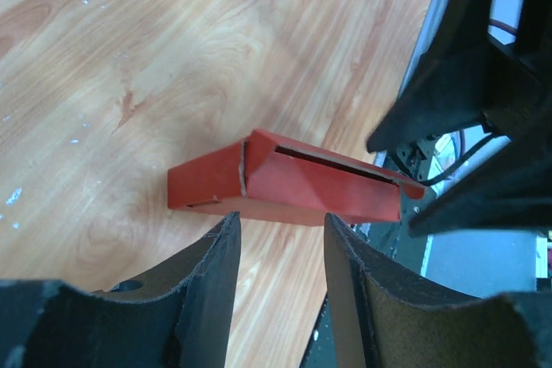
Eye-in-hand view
| L/R offset from the gripper to the box at (x=272, y=177) | Left by 0.4 centimeters. |
| the box at (x=272, y=177) forward offset from fingertips along the tool axis | 1.9 centimeters. |
